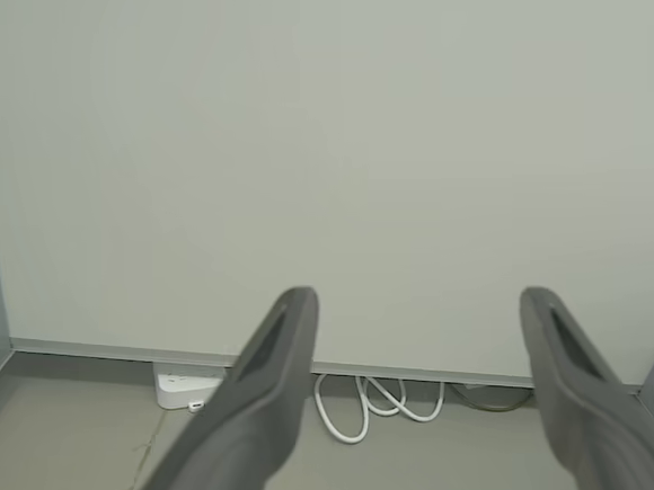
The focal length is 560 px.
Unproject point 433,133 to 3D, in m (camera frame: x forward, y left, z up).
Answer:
(0.621, -0.121, 0.127)

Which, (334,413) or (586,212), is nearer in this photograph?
(586,212)

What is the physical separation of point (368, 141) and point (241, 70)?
0.149 m

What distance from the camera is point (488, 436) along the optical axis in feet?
2.574

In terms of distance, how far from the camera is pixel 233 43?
58.6cm

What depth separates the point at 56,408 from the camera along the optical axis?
0.764 m

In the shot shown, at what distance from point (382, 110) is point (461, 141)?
97 millimetres

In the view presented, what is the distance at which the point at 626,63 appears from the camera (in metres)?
0.576

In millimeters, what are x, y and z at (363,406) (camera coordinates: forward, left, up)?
(811, -54, -238)

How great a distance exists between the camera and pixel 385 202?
0.662 meters

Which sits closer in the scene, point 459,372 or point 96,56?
point 96,56

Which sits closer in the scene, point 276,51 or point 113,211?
point 276,51

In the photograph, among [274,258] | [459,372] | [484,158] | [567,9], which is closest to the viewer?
[567,9]

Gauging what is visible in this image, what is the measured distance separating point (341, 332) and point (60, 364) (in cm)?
39.5

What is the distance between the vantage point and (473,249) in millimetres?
690

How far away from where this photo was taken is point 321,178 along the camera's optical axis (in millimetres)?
649

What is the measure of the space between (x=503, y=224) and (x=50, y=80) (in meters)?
0.514

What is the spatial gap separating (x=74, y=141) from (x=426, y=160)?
0.375 meters

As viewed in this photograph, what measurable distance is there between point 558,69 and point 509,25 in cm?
7.6

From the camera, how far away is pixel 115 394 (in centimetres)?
79.7

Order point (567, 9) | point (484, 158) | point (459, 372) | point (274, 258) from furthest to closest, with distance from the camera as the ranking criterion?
point (459, 372) > point (274, 258) > point (484, 158) > point (567, 9)

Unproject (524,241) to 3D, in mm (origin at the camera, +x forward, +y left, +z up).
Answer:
(682, -254, 5)

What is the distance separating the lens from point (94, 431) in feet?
2.412
